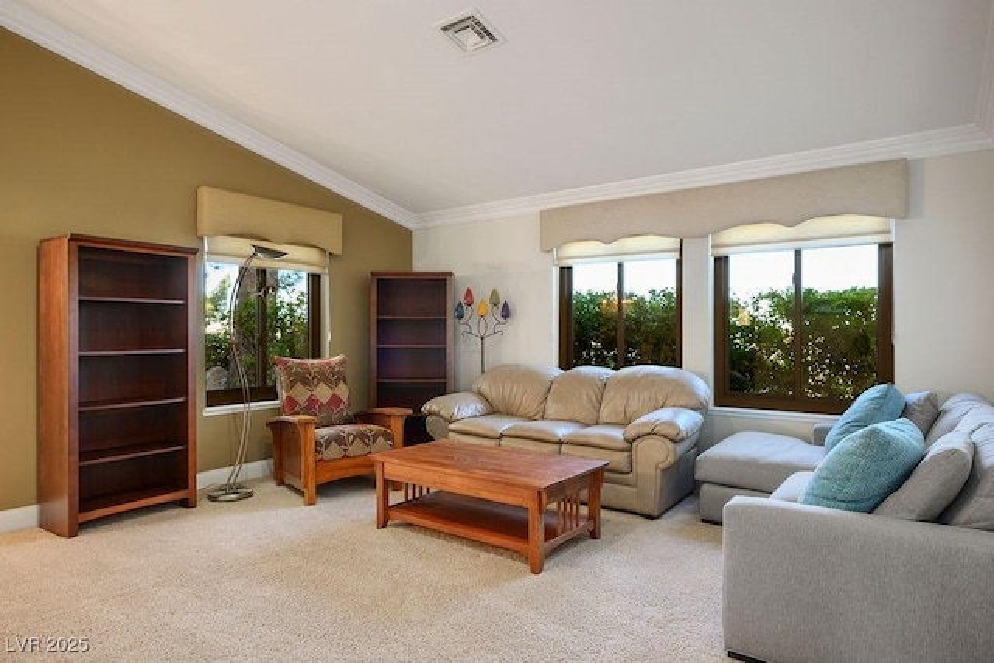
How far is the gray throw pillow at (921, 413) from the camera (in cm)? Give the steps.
Opposite edges: (925, 391), (925, 436)
Physical size ≈ 24.8 cm
Size in the image = 436 - 391 = 45 px
Focal length ≈ 600 px
Distance from the camera = focal length * physical size / size in the image = 600 * 24.8 / 45 = 330.7 cm
